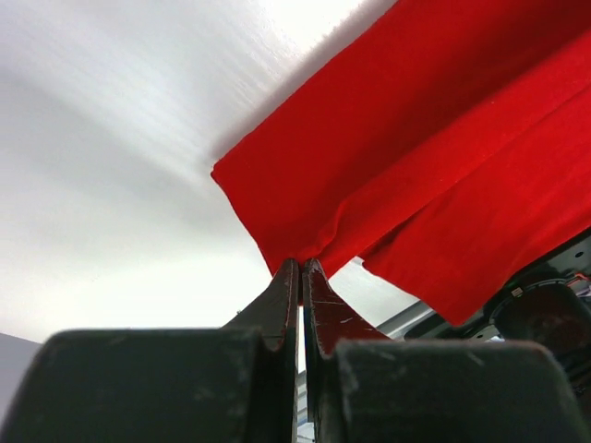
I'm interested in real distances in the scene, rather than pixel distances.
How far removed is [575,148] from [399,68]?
13.0cm

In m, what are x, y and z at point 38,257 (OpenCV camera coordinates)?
(-0.140, 0.019, 0.191)

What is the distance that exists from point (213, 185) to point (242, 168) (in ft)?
0.073

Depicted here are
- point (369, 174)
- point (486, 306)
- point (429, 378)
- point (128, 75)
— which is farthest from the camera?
point (486, 306)

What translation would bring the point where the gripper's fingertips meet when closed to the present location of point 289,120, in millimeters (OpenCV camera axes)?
(-6, -65, 12)

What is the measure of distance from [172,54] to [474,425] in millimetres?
152

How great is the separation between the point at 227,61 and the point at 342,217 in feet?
0.272

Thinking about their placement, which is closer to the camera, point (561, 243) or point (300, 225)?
point (300, 225)

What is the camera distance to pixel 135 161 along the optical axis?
165 mm

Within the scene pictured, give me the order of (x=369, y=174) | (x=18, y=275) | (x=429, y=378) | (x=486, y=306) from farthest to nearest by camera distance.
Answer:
(x=486, y=306)
(x=18, y=275)
(x=369, y=174)
(x=429, y=378)

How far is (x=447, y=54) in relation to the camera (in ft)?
0.503

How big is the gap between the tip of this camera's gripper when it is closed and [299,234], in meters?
0.025

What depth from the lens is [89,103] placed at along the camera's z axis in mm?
146

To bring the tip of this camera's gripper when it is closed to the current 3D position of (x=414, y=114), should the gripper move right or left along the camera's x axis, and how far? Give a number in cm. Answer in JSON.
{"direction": "right", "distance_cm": 5.0}

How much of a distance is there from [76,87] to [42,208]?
0.220ft

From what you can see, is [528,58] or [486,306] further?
[486,306]

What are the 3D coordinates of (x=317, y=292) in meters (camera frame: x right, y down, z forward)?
(0.005, 0.020, 0.104)

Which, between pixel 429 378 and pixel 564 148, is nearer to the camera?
pixel 429 378

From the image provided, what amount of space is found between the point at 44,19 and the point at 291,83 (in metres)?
0.091

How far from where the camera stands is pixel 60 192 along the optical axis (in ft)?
0.554

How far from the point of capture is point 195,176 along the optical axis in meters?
0.177

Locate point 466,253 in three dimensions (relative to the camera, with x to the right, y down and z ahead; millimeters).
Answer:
(112, 21, 241)

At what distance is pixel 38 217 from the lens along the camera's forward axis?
0.175 m

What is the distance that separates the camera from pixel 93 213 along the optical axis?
180 mm

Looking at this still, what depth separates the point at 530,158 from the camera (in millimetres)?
206

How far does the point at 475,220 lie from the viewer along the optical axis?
8.92 inches

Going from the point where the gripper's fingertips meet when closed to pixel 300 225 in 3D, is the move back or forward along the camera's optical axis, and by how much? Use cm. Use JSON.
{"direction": "forward", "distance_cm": 2.2}
